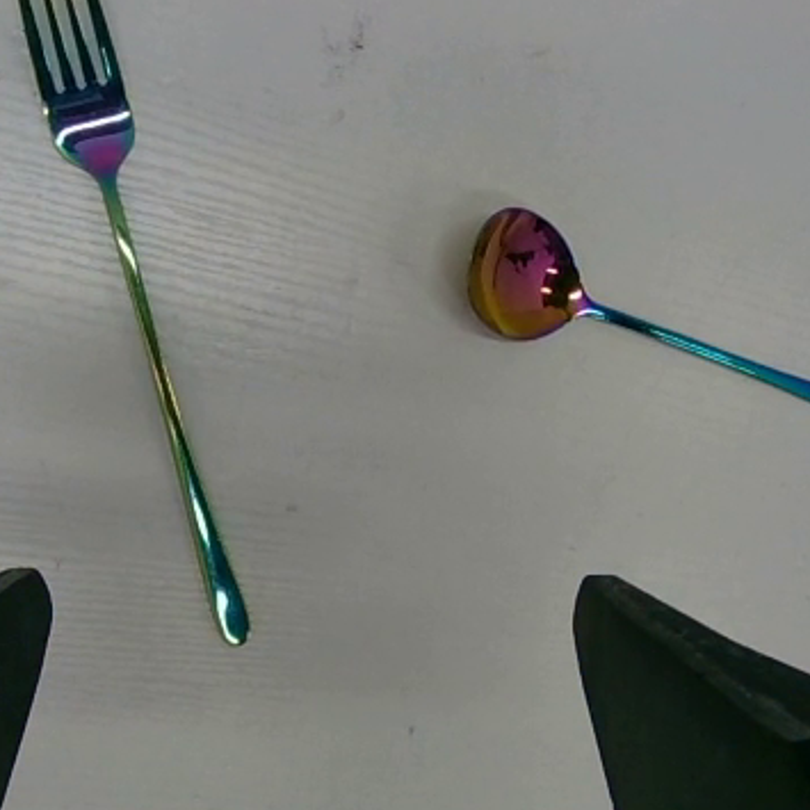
Measured from the fingertips, the fork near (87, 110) is 6.8 inches away.
Depth-wise, along the approach, the iridescent spoon lies in front of the fingers by 5.4 inches.
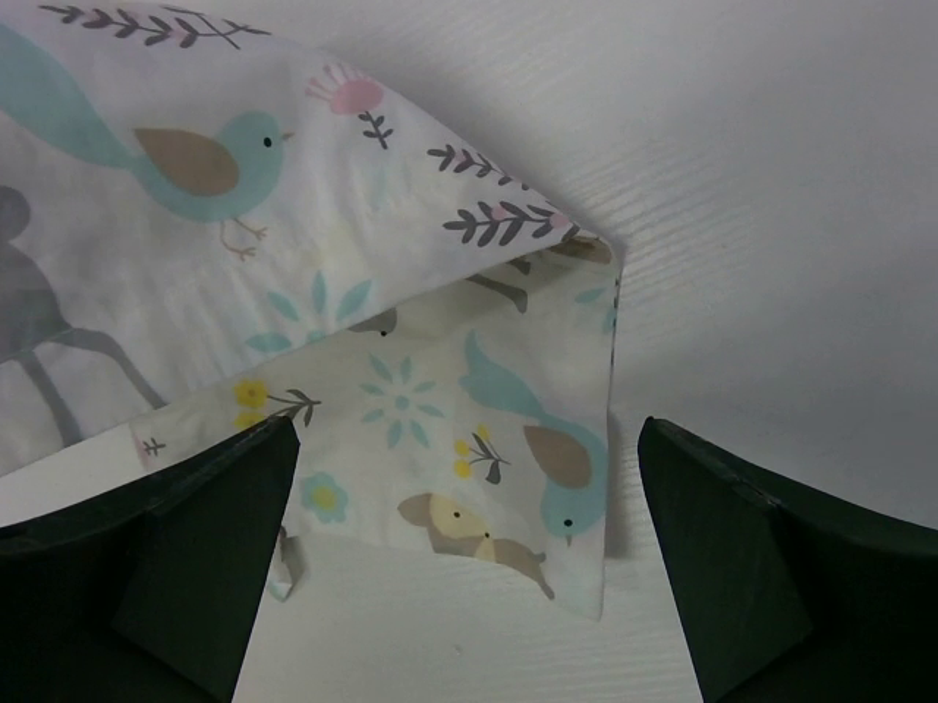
Measured from the fingertips, the pastel deer-print cloth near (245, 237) is 3.3 inches away.
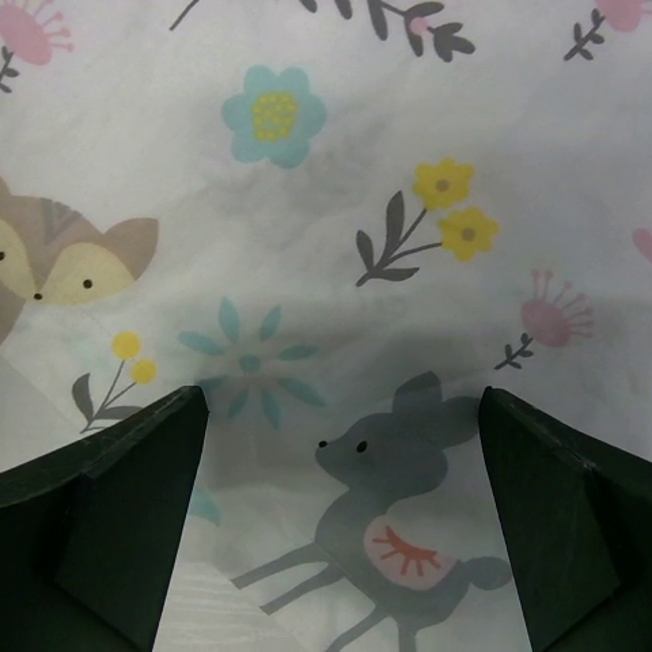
Measured from the fingertips, the pastel deer-print cloth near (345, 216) is 2.0 inches away.
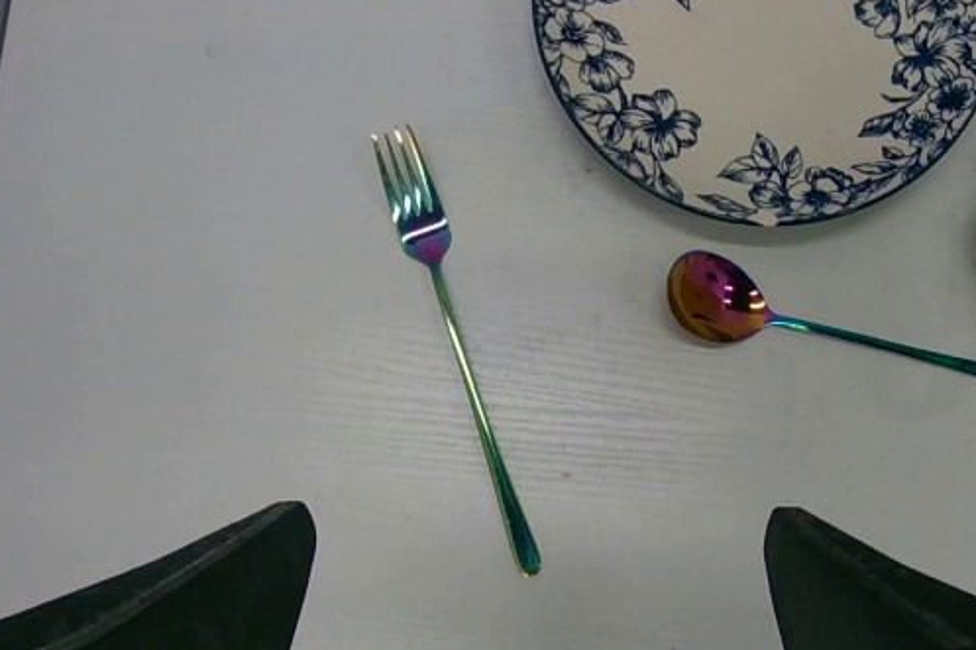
Measured from the fingertips, the iridescent spoon is 8.4 inches away.
